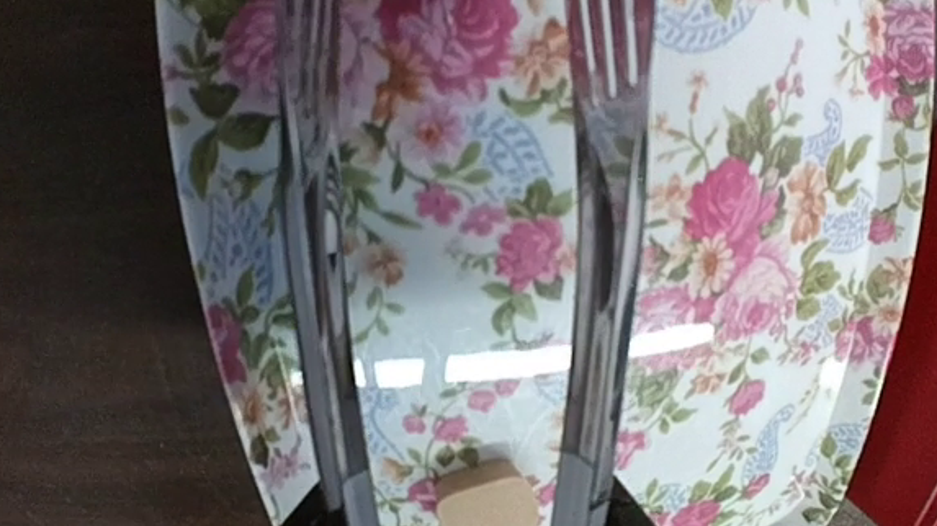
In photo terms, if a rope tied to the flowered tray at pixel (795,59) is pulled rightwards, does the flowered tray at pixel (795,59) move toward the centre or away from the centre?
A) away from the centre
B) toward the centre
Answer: A) away from the centre
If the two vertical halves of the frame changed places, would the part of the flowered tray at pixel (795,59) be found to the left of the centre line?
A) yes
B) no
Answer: A) yes
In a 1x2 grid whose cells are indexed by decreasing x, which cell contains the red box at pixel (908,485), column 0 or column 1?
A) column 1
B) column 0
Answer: B) column 0
